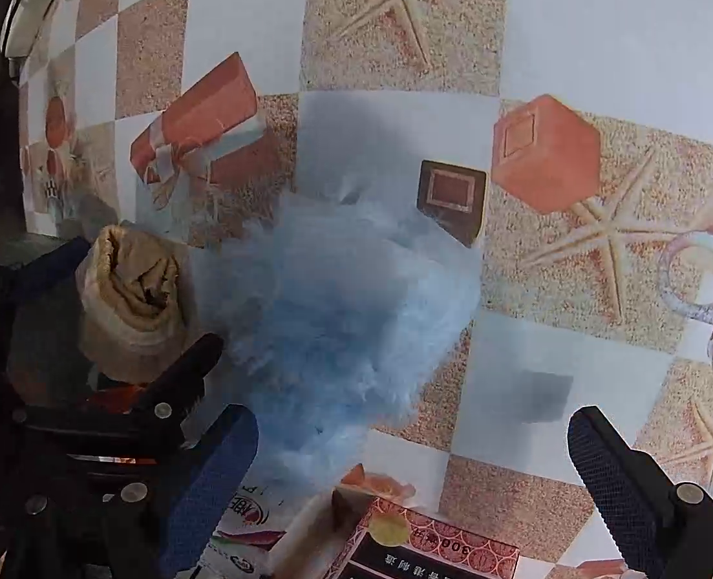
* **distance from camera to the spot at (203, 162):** 15.1 cm
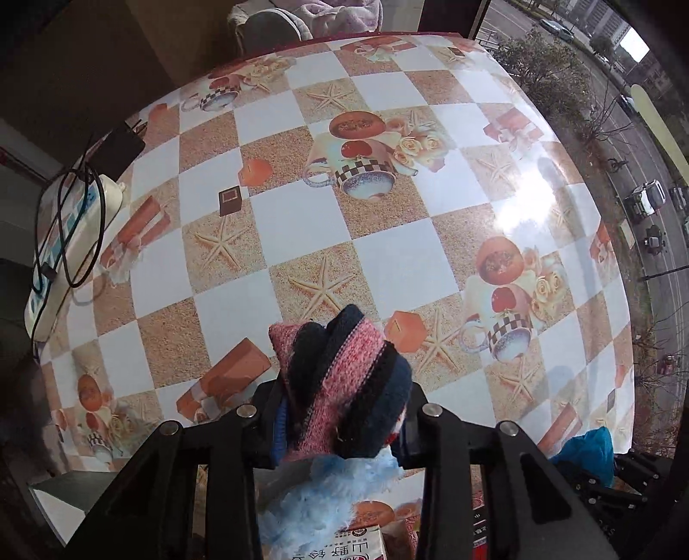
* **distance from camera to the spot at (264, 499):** 16.0 cm
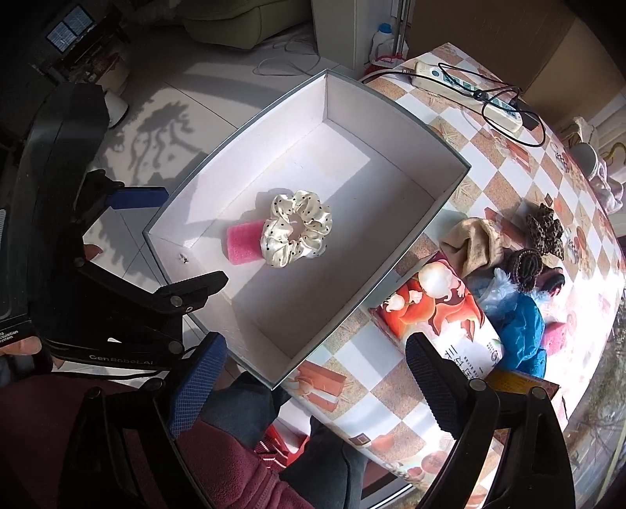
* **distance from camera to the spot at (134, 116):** 107.7 cm
